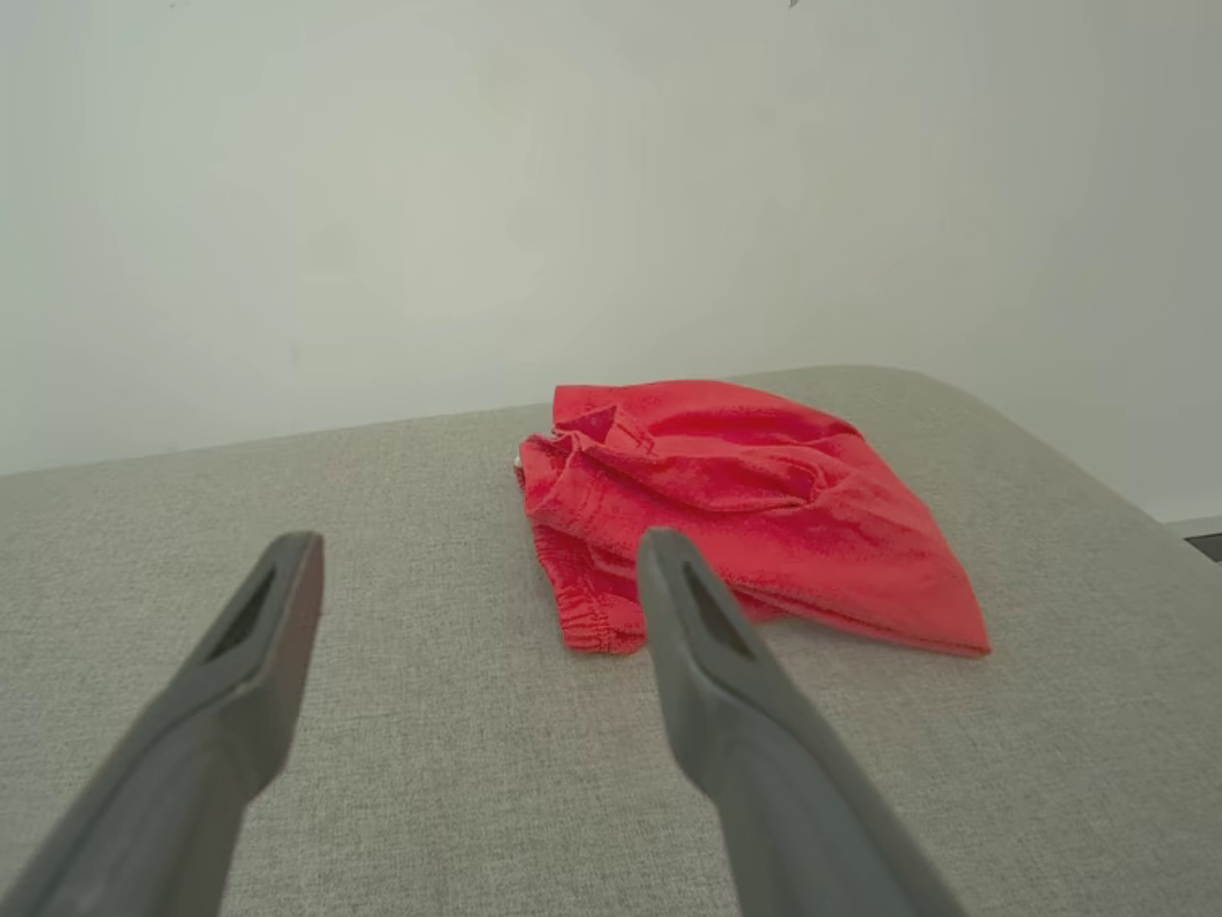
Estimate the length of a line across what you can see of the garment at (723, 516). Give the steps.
Physical span ≈ 15.0 cm
Edge pixels: (527, 515), (932, 519)
Span in pixels = sqrt((932 - 527)^2 + (519 - 515)^2) = 405 px
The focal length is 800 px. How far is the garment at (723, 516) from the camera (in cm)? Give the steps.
Distance = focal length * physical span / span in pixels = 800 * 15.0 / 405 = 29.6 cm
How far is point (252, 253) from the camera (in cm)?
56.4
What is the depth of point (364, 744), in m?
0.252
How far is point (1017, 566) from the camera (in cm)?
31.1
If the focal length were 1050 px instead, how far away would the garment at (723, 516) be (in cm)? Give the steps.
Distance = focal length * physical span / span in pixels = 1050 * 15.0 / 405 = 38.9 cm
